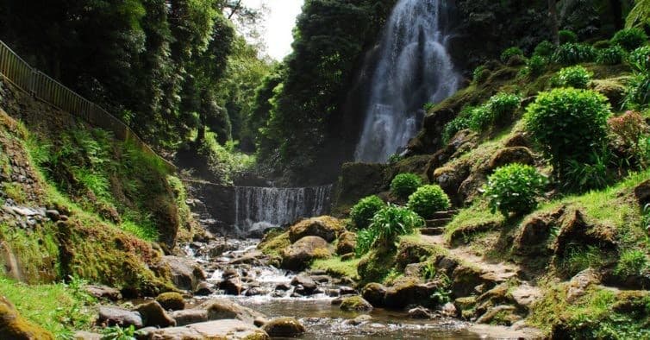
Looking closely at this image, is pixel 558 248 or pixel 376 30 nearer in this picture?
pixel 558 248

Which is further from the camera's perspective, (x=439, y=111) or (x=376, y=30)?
(x=376, y=30)

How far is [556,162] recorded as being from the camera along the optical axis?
1123 centimetres

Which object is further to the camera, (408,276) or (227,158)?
(227,158)

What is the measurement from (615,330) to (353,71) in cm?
3315

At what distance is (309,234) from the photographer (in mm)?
18078

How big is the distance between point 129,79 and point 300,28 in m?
21.0

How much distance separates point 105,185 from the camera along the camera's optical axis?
1344 centimetres

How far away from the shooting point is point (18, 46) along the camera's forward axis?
14.8 meters

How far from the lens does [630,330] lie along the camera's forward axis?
5742 mm

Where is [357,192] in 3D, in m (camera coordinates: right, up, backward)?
(1.51, -1.07, -23.67)

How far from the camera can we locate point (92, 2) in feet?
47.3

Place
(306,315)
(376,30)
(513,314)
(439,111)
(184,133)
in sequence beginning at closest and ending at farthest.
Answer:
(513,314)
(306,315)
(439,111)
(184,133)
(376,30)

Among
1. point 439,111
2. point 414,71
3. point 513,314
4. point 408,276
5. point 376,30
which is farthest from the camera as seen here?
point 376,30

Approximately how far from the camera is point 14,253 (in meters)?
7.66

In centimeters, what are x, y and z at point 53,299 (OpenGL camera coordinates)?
(-376, -178, -700)

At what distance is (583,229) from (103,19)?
1478cm

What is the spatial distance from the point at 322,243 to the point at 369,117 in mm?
18239

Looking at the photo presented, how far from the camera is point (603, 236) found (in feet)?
25.3

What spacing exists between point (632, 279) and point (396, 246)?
6529mm

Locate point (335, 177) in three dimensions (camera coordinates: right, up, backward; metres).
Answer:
(0.78, -0.53, -36.50)

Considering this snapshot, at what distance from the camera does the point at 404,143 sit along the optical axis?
99.3 ft

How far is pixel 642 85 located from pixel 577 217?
5268 millimetres
